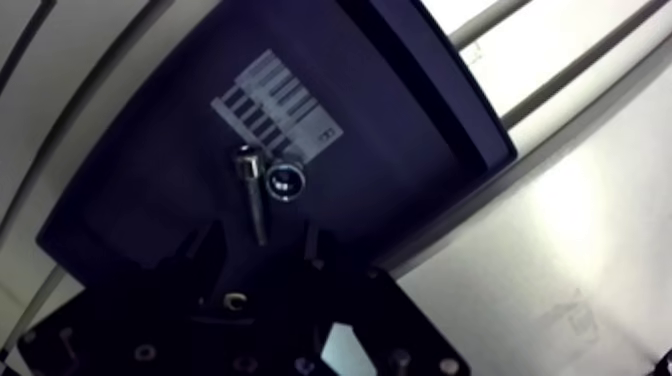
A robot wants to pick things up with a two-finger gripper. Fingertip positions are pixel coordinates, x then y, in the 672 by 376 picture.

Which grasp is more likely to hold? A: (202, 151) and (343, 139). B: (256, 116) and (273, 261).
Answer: B

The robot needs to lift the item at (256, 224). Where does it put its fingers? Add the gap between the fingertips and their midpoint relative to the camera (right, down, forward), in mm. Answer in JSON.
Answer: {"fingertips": [[200, 176], [346, 177]], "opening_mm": 68, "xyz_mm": [-27, -10, 173]}

